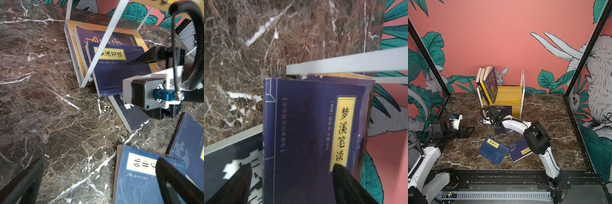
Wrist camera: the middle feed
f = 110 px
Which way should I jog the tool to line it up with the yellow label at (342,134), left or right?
Right!
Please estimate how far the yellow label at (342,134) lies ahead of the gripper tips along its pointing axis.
Approx. 5.5 cm.
